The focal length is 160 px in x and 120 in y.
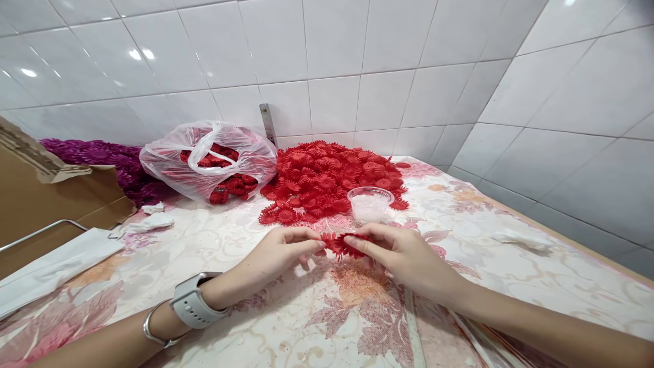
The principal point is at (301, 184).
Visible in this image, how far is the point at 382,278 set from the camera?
7.80 inches

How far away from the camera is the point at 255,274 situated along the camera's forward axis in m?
0.155

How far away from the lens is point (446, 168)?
2.146 ft

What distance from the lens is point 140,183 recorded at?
424 millimetres

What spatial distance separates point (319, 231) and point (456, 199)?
0.302 metres

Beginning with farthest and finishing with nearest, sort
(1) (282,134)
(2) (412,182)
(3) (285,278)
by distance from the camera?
(1) (282,134) → (2) (412,182) → (3) (285,278)

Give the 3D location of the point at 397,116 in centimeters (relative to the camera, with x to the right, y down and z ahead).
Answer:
(31.3, -29.3, 52.8)

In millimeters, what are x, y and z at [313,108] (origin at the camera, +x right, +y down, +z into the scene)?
(38, -320, 516)

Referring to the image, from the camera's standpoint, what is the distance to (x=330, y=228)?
0.287 metres

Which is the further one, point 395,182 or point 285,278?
point 395,182

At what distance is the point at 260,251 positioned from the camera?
174mm

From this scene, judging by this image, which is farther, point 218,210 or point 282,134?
point 282,134

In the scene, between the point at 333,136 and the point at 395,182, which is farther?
the point at 333,136

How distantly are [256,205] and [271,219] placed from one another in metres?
0.075

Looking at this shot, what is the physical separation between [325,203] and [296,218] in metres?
0.068

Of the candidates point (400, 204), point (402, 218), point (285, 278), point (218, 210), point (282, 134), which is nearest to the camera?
point (285, 278)

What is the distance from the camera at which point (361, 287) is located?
0.624ft

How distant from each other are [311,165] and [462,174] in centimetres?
60.0

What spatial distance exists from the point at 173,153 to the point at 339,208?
37.3cm

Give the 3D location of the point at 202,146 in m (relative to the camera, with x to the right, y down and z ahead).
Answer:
(-0.180, -0.092, 0.294)

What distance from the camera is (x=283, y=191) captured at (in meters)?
0.377

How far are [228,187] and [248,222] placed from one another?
14.6cm

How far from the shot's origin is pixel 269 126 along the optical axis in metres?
0.558
